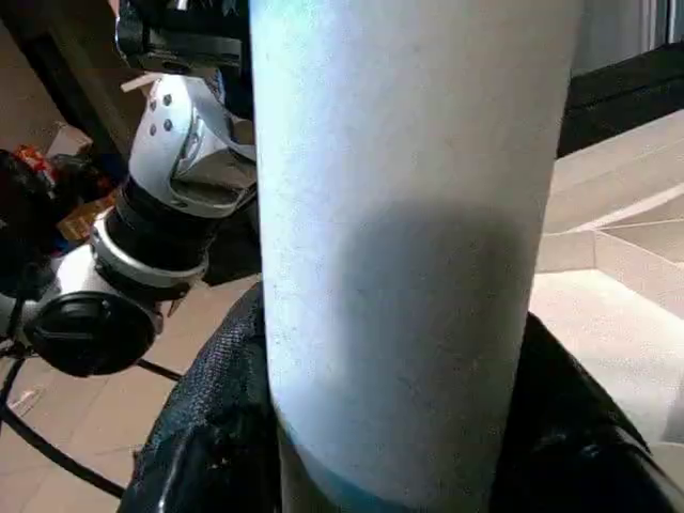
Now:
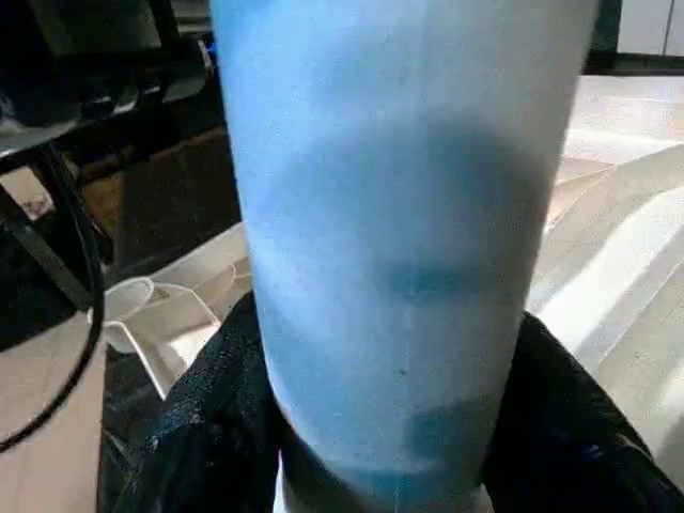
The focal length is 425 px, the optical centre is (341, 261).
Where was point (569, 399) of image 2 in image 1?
on the gripper
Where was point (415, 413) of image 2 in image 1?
moved
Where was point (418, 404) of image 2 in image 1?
moved
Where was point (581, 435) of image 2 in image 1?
on the gripper
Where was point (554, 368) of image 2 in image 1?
on the gripper
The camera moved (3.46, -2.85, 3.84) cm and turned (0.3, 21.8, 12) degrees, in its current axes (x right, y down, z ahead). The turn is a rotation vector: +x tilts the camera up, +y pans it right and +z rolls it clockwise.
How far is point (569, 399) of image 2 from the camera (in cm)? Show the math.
Match in image 1: it moves with the camera, so can't triangulate
Depth by eye ≈ 6.8 cm
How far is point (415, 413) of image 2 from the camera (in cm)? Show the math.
Match in image 1: it moved, so can't triangulate
Depth by eye ≈ 6.3 cm
